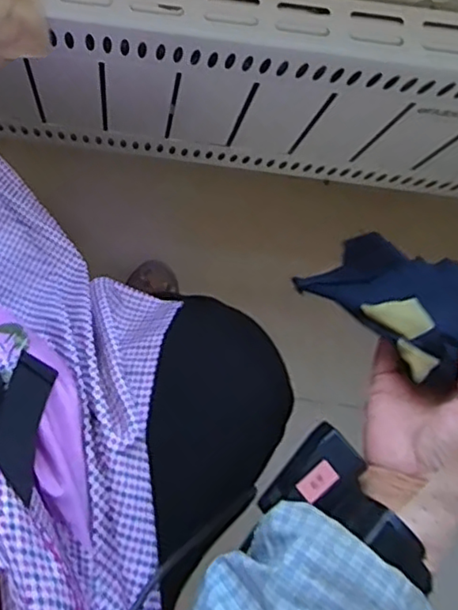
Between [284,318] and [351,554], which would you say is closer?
[351,554]

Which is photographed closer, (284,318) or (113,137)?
(113,137)

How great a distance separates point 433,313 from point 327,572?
0.194m

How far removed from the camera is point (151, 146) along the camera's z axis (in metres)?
0.776

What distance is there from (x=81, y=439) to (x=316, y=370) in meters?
0.610

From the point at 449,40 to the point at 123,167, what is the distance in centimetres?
78.6

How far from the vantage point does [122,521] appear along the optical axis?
1.447 feet

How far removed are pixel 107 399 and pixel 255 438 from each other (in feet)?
0.519

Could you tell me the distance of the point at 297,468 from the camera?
419mm

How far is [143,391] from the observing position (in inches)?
18.84

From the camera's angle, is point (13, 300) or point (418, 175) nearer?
point (13, 300)

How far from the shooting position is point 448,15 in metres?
0.526

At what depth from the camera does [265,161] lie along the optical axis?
2.598 ft

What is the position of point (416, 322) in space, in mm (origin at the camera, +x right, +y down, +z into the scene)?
(131, 6, 467)

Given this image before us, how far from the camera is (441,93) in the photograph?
0.575 metres

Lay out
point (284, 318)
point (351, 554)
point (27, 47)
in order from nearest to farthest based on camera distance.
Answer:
point (351, 554) < point (27, 47) < point (284, 318)

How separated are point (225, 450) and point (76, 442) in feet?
0.553

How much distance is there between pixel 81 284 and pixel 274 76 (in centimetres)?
27.4

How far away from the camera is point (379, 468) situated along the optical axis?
1.471 feet

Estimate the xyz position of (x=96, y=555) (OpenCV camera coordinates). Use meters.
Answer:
(-0.090, 0.156, 0.435)

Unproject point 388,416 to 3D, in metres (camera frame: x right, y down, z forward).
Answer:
(0.107, 0.069, 0.466)

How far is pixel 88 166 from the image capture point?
3.938 feet

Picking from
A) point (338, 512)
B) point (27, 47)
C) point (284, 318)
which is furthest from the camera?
point (284, 318)
